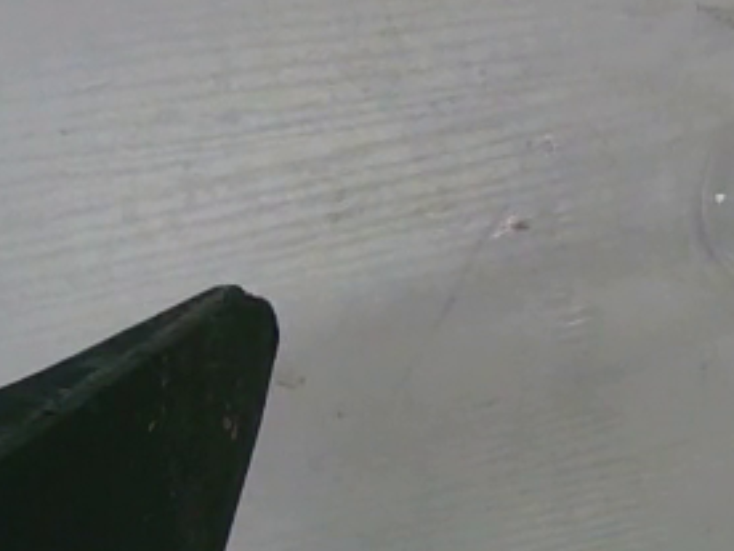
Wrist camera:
Distance from pixel (416, 198) to pixel (706, 78)?
[1] 136 mm [2] 86 mm
[2]
In this picture, how far from the camera is pixel (113, 139)?
[1] 190 mm [2] 307 mm
[2]
What's the distance to pixel (458, 440) from the camera position?
[1] 34 mm [2] 307 mm [3] 71 mm [4] 148 mm
[2]
Which would the camera see as farther away: pixel (543, 366) or pixel (232, 371)?
[1] pixel (543, 366) [2] pixel (232, 371)
[1]
What's the distance from my viewpoint to pixel (240, 443)?
[1] 151 mm [2] 93 mm
[1]
What's the as-the-crow-flies distance from pixel (458, 440) to pixel (543, 366)?
[1] 62 mm [2] 29 mm [3] 131 mm [4] 14 mm
[2]
Distance from camera to pixel (416, 198): does it exceed 100 mm?
[1] No [2] Yes
[2]
depth of pixel (706, 78)
[1] 303 mm [2] 568 mm
[1]
